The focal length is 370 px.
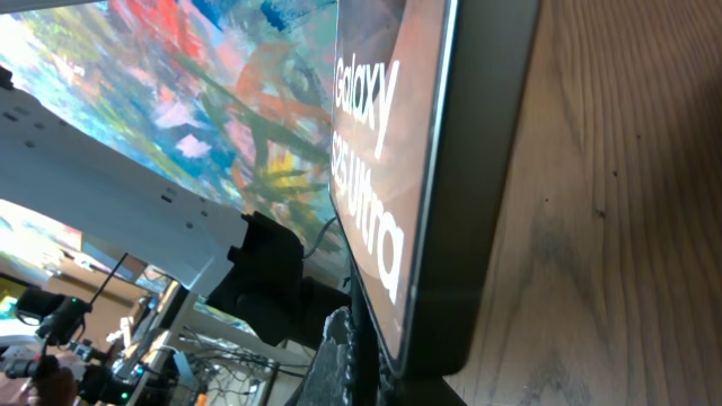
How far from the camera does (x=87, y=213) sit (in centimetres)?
25.1

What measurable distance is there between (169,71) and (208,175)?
455mm

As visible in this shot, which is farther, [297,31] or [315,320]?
[297,31]

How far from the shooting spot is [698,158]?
0.214 metres

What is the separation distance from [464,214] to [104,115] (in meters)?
1.489

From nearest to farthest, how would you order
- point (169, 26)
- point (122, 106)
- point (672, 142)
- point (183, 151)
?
point (672, 142)
point (169, 26)
point (122, 106)
point (183, 151)

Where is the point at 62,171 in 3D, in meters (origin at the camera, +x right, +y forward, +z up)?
(-0.199, 0.244, 0.020)

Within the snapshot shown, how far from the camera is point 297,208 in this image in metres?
1.386

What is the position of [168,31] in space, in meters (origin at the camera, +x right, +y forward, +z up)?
(-0.456, 0.875, 0.411)

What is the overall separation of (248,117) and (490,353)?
3.134ft

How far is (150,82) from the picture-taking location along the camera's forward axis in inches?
40.78

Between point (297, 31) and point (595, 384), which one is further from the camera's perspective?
point (297, 31)

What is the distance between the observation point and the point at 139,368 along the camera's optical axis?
125.9 centimetres

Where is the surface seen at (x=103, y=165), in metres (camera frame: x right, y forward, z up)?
(-0.185, 0.263, 0.026)

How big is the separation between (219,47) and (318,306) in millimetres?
774

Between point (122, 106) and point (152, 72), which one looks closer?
point (152, 72)

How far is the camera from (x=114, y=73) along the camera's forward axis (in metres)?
1.045

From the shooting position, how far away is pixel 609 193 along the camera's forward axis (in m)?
0.248

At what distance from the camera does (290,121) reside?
39.89 inches

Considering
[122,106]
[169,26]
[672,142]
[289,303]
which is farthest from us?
[122,106]

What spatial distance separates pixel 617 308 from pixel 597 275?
2.4cm

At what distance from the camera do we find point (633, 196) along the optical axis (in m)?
0.234

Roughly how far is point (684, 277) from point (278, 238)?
0.914ft
